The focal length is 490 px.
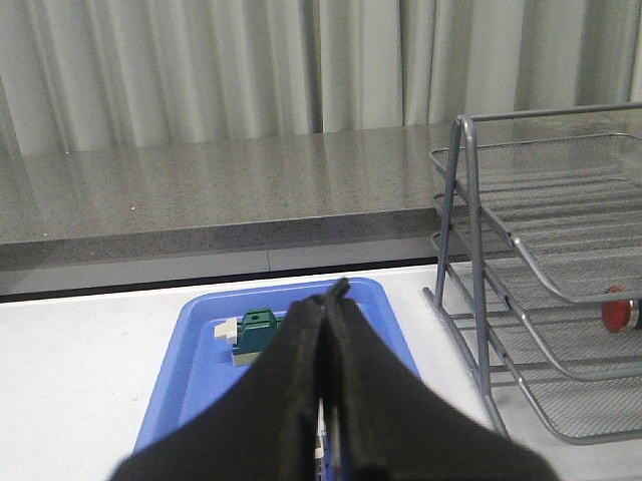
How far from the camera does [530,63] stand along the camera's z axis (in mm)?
1288

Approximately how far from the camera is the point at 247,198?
2.716ft

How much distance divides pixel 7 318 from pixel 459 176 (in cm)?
64.4

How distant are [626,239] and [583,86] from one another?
95.0cm

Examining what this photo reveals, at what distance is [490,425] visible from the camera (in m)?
0.457

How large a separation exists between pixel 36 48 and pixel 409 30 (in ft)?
2.996

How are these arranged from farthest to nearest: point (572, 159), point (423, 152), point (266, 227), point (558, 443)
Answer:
point (423, 152) → point (266, 227) → point (572, 159) → point (558, 443)

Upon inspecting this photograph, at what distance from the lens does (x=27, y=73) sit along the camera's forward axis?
3.972 ft

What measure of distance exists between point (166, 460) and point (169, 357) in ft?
1.705

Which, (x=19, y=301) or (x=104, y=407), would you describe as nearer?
(x=104, y=407)

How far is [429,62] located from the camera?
4.064ft

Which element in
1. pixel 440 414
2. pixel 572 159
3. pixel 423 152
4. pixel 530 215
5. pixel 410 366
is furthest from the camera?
pixel 423 152

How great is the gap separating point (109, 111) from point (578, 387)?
3.943 feet

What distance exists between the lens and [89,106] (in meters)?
1.245

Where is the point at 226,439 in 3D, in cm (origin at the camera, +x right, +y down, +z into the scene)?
(-1.3, 2.9, 6.5)

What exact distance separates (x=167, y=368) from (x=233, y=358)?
7.2 centimetres

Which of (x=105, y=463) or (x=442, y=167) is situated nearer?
(x=105, y=463)

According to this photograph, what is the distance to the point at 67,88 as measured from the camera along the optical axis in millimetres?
1211

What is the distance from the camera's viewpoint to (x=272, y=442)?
0.065 meters

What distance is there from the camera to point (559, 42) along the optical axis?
1.253m

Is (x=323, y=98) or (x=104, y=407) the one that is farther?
(x=323, y=98)

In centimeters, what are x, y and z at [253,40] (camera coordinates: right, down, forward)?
(-16.5, -42.8, 118.9)

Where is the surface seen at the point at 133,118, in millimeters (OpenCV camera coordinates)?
(-470, -249, 1238)
